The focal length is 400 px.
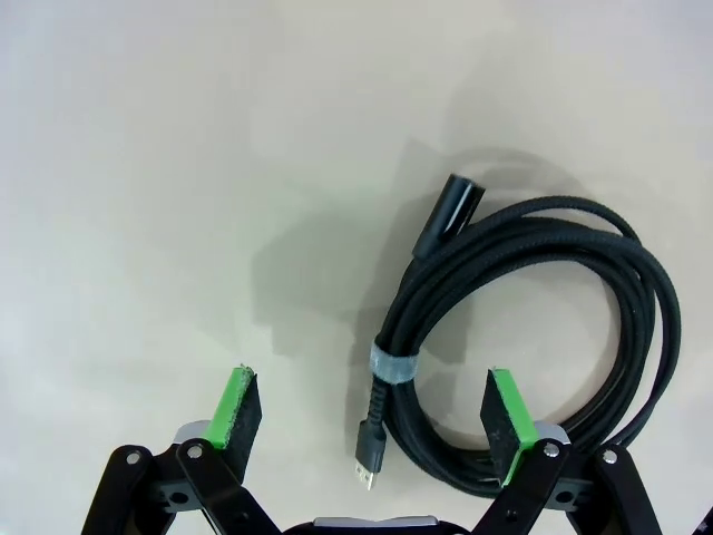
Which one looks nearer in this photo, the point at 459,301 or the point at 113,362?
the point at 459,301

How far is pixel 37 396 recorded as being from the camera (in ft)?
0.629

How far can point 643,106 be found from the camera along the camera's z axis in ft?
0.412

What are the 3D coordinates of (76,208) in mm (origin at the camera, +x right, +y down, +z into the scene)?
(-132, -31, 154)

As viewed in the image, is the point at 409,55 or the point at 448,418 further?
the point at 448,418

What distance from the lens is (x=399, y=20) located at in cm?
12.6

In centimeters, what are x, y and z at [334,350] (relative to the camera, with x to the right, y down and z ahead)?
(-1.0, 3.1, 16.4)

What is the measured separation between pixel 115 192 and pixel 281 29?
0.098 m

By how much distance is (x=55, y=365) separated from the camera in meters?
0.182

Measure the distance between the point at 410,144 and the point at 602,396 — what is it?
143 millimetres

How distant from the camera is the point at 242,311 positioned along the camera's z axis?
0.162 meters

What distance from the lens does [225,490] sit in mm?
82

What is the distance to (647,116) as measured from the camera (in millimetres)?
127

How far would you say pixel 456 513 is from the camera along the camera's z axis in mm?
188

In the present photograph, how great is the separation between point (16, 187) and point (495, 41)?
0.237 m

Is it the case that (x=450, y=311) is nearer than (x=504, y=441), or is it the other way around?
(x=504, y=441)

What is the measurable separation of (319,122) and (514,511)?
0.444 feet
